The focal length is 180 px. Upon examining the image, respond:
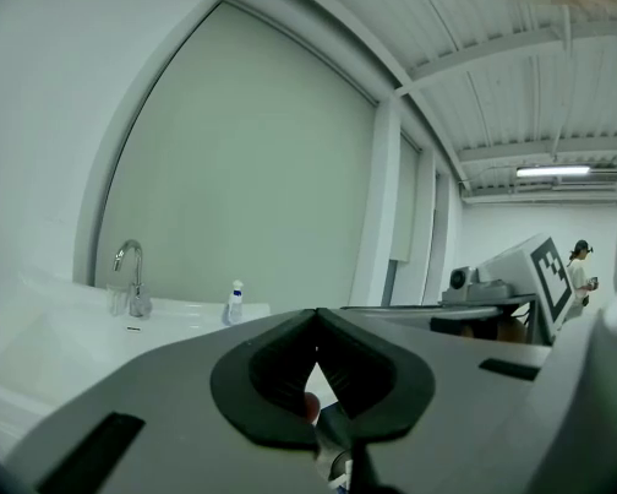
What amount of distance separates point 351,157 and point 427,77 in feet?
3.401

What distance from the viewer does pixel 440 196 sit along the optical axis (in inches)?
96.04

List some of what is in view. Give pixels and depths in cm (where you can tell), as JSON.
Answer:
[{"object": "tap", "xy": [137, 271]}, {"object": "little bottle", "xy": [236, 302], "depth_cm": 64.6}]

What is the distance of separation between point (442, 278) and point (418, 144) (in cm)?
191.9

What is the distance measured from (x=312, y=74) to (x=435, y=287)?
9.671ft

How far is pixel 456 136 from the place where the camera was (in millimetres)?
1817

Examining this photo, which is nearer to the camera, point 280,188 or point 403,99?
point 280,188

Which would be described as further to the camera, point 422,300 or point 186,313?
point 422,300

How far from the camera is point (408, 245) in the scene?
1.921 m

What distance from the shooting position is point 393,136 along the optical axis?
1.308 meters

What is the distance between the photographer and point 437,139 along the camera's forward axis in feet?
6.232

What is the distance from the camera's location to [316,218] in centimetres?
110.9

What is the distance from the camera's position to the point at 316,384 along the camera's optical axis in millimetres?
418

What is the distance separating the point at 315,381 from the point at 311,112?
1315mm

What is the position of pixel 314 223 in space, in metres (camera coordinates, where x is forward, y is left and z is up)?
(1.103, -0.033, 0.140)

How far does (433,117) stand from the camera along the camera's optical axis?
144.9cm

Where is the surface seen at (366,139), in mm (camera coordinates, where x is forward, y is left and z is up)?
(1318, -481, 881)
